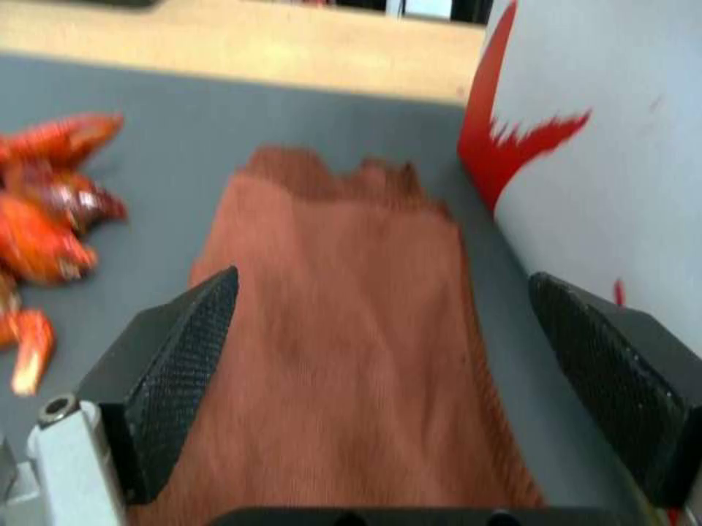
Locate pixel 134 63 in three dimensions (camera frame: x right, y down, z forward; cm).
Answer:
(-23.6, -16.5, 38.8)

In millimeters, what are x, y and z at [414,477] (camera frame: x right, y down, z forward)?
(24, 59, 131)

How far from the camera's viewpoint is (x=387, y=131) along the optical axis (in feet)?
1.095

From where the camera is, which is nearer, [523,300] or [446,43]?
[523,300]

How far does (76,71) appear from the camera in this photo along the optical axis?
1.187 feet

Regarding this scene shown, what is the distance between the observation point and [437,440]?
0.142 metres

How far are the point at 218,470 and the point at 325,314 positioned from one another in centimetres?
7.0

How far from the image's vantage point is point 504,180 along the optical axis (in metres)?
0.231

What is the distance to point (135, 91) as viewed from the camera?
0.344 meters

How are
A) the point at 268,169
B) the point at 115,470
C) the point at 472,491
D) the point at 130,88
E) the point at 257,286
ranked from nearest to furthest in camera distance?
the point at 115,470 → the point at 472,491 → the point at 257,286 → the point at 268,169 → the point at 130,88

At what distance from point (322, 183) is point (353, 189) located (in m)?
0.022

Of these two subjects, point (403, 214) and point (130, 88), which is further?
point (130, 88)

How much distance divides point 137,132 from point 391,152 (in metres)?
0.214

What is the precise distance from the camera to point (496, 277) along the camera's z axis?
0.730 ft

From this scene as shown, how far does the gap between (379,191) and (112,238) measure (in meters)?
0.170

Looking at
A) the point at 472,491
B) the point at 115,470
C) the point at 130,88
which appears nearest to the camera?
the point at 115,470

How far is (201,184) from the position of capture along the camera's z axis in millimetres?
261

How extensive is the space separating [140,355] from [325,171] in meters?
0.200

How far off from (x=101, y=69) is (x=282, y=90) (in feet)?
0.618

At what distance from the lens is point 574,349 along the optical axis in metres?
0.098

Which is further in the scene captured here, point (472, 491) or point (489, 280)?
point (489, 280)

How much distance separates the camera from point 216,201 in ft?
0.820

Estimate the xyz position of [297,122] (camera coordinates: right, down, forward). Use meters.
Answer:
(-0.049, -0.100, 0.333)
